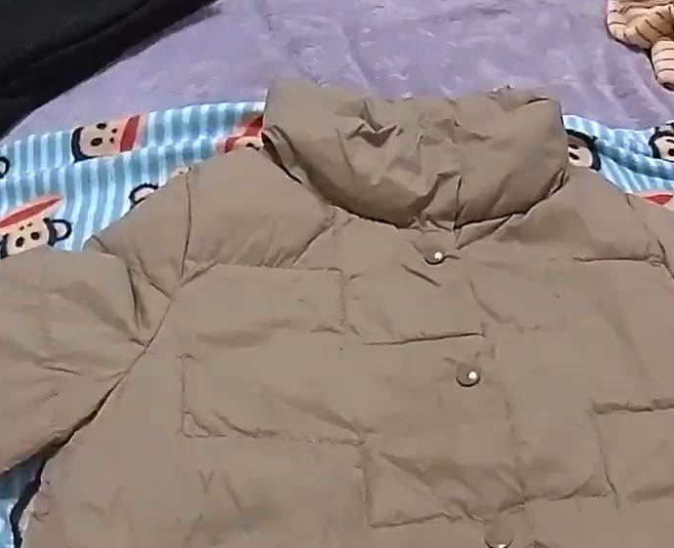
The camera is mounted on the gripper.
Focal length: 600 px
Input: What depth would a depth sensor at the camera report for pixel (426, 446)? Measure in centimetres. Reply in plain English.
Output: From where the picture was taken, pixel (426, 446) is about 32.6 cm away.
Input: Give me the depth of pixel (387, 537). Measure in centimetres. Reply in plain English.
Output: In this image, the depth of pixel (387, 537) is roughly 28.8 cm.
Input: Estimate the real-world distance between pixel (387, 537) and pixel (601, 146). Measure in centimetres. Reply in plain English.
Output: Pixel (387, 537) and pixel (601, 146) sit about 43.1 cm from each other.
